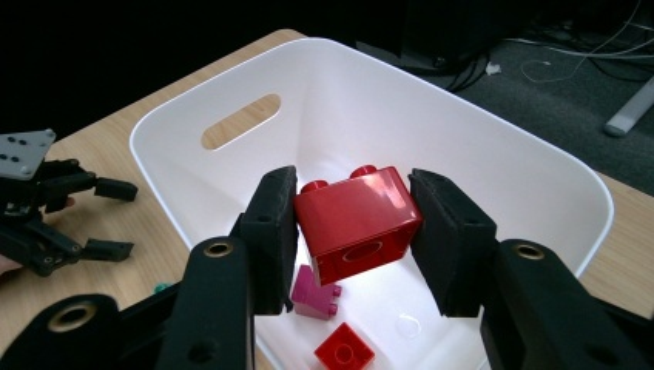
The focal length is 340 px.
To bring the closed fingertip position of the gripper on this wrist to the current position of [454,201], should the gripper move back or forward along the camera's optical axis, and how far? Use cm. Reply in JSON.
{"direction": "back", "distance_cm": 3.0}

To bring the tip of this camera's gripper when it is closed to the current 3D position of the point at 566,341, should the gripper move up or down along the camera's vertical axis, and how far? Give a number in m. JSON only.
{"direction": "down", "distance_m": 0.016}

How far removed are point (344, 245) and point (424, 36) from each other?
161.3 centimetres

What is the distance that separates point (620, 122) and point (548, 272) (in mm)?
1528

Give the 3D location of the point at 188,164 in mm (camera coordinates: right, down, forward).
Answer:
(-117, -17, 285)

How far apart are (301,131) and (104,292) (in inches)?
9.79

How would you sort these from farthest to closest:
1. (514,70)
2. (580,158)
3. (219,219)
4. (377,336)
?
(514,70), (580,158), (219,219), (377,336)

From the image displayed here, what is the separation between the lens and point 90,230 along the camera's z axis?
1.210 ft

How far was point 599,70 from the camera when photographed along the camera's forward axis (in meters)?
1.45

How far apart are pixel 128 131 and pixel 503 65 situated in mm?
1600

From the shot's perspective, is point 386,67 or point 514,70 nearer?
point 386,67

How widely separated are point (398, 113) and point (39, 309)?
377 mm

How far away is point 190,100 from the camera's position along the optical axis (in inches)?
10.18

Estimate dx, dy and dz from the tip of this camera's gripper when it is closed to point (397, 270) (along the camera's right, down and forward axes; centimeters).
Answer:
(5.4, 7.0, 18.5)

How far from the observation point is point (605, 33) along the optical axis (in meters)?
1.60

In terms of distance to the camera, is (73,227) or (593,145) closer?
(73,227)

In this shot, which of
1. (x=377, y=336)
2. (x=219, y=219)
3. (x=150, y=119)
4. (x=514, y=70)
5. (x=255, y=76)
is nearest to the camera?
(x=150, y=119)

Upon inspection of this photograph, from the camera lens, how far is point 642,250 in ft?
0.96

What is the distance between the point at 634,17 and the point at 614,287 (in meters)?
1.90

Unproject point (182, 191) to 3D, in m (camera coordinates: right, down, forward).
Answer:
(-0.118, 0.006, 0.275)

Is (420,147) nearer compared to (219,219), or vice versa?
(420,147)

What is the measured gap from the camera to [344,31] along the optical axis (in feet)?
3.87

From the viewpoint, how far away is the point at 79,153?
45.5cm

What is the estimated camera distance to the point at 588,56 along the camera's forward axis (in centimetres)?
150.7

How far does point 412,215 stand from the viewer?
0.304 ft

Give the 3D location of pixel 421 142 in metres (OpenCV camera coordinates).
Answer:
(0.075, -0.033, 0.264)

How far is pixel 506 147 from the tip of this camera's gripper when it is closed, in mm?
141
